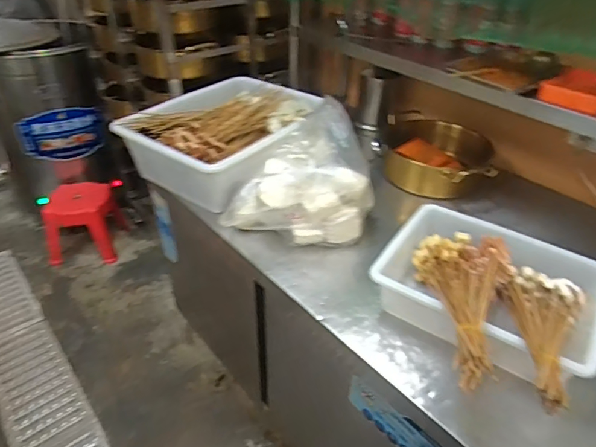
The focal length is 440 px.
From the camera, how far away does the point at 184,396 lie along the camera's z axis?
1.536 meters

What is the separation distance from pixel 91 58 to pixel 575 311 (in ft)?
7.017

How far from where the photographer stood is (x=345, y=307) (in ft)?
2.757

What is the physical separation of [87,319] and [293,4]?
1481 millimetres

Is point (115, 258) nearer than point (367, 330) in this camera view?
No

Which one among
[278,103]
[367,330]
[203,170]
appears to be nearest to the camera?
[367,330]

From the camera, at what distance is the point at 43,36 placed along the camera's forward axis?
2.310 meters

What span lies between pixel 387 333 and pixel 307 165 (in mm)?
395

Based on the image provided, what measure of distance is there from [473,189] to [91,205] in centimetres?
172.8

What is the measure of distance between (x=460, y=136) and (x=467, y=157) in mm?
63

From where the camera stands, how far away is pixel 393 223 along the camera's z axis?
4.139 feet

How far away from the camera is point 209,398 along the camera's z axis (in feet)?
5.026

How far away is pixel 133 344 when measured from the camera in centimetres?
171.8

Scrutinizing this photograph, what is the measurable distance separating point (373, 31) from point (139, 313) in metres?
1.470

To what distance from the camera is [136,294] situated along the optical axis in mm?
1971

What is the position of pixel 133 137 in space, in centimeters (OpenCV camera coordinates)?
(-41.8, -21.8, 110.1)

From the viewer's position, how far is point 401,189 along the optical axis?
120.7cm

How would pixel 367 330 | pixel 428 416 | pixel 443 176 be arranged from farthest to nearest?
pixel 443 176 > pixel 367 330 > pixel 428 416

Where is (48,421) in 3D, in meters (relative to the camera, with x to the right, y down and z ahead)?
(-0.834, 0.662, 1.454)

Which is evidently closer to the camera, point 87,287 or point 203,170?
point 203,170

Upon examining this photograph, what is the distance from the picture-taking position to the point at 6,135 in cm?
228.9

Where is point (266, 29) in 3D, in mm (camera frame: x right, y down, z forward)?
(-121, -758, 1701)

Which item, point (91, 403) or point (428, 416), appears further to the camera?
point (91, 403)
